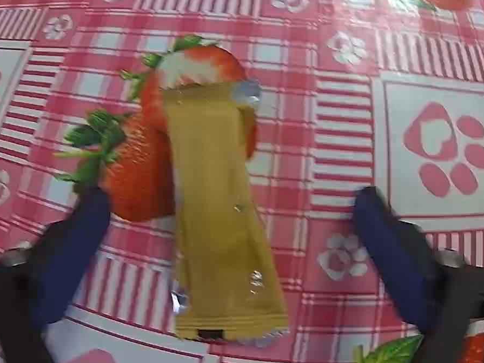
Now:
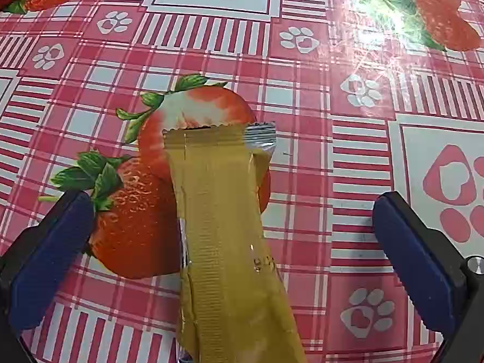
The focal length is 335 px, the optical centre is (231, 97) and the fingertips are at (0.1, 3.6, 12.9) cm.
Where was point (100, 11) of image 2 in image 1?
out of view
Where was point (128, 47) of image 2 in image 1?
[130, 12]
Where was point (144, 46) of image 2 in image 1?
[144, 11]
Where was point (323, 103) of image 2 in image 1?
[310, 59]
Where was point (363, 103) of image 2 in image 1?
[348, 60]
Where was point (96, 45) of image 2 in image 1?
[101, 13]
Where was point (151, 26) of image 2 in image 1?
out of view
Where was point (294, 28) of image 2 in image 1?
out of view
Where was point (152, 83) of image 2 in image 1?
[152, 44]
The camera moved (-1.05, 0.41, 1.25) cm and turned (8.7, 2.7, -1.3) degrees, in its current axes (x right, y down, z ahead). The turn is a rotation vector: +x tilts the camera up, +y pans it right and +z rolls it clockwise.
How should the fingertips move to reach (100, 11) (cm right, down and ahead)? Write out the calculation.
Match in image 1: out of view, so can't triangulate
Depth by eye ≈ 17.5 cm
Right of the camera ≈ -7.4 cm
Down from the camera ≈ -4.9 cm
Offset = (right, down, depth) - fingertips = (-7.4, -4.9, 17.5) - (0.1, 3.6, 12.9) = (-7.5, -8.5, 4.6) cm
Is that point where the fingertips would close? no
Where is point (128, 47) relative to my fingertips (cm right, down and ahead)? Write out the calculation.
Match in image 1: (130, 12)
Lens distortion: too large to triangulate
Depth by eye ≈ 15.8 cm
Right of the camera ≈ -5.0 cm
Down from the camera ≈ -2.5 cm
Offset = (right, down, depth) - fingertips = (-5.0, -2.5, 15.8) - (0.1, 3.6, 12.9) = (-5.1, -6.1, 2.9) cm
Is that point where the fingertips would close? no
